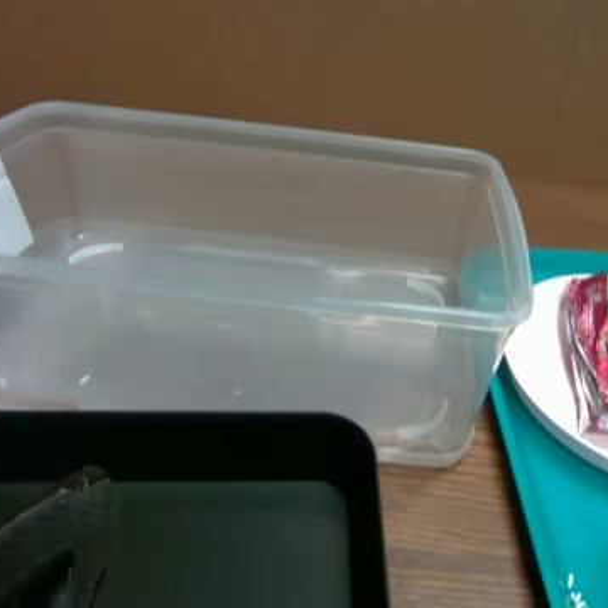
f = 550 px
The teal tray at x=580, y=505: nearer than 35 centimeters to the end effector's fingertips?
Yes.

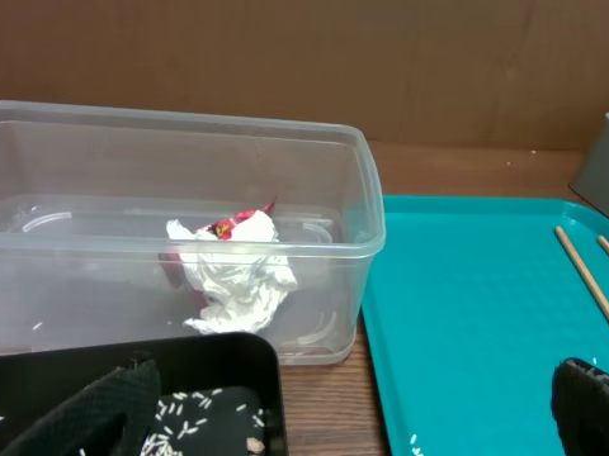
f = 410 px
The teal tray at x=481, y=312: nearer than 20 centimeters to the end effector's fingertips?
No.

